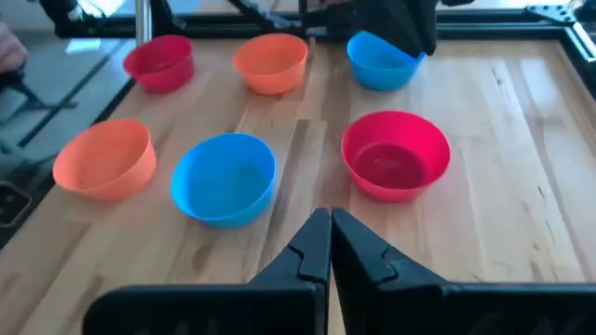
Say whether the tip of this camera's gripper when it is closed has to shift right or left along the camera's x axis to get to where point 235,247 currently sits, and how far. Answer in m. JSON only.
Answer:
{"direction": "left", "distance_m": 0.085}

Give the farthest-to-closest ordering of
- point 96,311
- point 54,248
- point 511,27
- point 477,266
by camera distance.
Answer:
point 511,27
point 54,248
point 477,266
point 96,311

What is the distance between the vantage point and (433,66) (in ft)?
1.64

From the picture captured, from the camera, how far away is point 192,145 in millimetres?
437

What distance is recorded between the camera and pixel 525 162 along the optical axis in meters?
0.37

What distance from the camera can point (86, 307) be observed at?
0.31 m

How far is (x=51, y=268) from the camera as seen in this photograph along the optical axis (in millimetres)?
337

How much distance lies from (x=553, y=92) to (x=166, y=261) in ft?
1.85

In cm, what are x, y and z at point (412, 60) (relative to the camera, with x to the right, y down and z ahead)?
(17.3, -17.4, 48.1)

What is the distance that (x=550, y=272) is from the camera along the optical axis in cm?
28.7

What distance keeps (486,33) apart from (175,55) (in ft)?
1.84

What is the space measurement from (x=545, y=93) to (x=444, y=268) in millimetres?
327

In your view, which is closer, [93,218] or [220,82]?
[93,218]

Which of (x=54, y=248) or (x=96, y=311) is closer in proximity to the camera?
(x=96, y=311)

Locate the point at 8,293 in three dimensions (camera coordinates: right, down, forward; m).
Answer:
(-0.316, 0.134, 0.323)

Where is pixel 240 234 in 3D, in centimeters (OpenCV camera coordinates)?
(-7.1, 7.5, 34.2)

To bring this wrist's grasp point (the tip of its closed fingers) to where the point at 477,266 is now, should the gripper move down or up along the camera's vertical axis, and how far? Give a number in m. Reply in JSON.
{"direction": "down", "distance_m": 0.078}

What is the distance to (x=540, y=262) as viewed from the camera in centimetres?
29.3

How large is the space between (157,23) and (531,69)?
67.4 centimetres

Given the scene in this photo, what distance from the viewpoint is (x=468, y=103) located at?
43.8cm

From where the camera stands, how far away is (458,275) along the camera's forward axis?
293mm

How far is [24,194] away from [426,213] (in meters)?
0.49

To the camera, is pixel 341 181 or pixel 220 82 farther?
pixel 220 82

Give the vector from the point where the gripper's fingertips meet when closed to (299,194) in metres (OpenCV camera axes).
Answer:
(-0.015, 0.012, 0.260)

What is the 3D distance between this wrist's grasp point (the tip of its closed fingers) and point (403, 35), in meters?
0.21

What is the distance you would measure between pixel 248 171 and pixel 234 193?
0.03 metres

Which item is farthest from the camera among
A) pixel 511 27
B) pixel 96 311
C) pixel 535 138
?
pixel 511 27
